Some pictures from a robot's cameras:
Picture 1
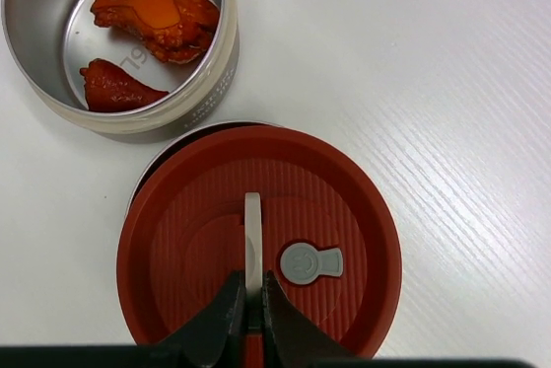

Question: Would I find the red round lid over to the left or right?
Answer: left

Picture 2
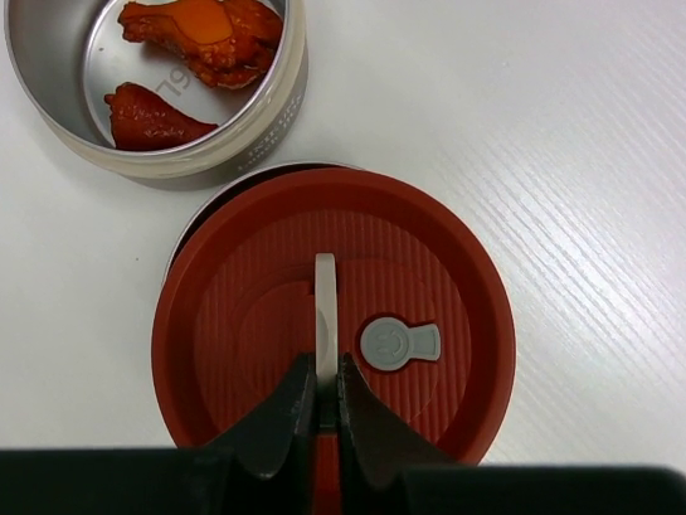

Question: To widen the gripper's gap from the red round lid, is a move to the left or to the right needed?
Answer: right

